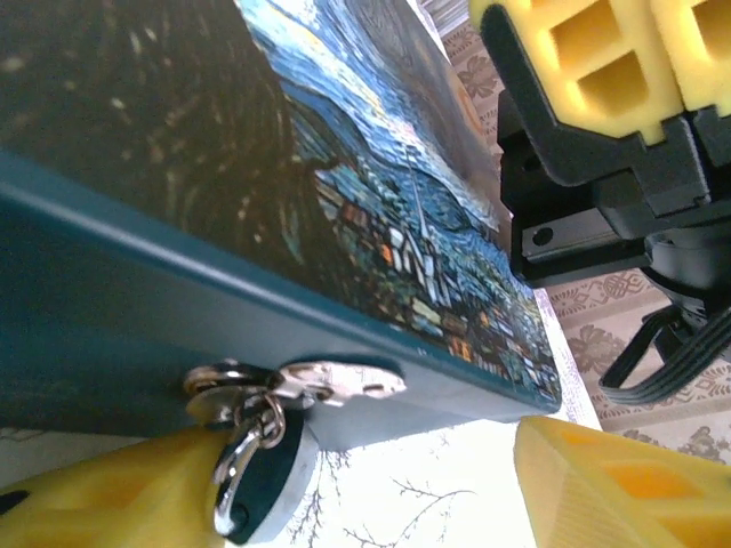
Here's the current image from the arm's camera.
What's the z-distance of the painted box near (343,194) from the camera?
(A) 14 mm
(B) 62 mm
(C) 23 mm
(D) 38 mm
(B) 62 mm
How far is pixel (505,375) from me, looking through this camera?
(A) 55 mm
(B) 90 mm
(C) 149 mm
(B) 90 mm
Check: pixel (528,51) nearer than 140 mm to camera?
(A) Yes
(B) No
(A) Yes
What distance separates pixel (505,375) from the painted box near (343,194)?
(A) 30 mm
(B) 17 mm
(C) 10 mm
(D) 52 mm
(D) 52 mm
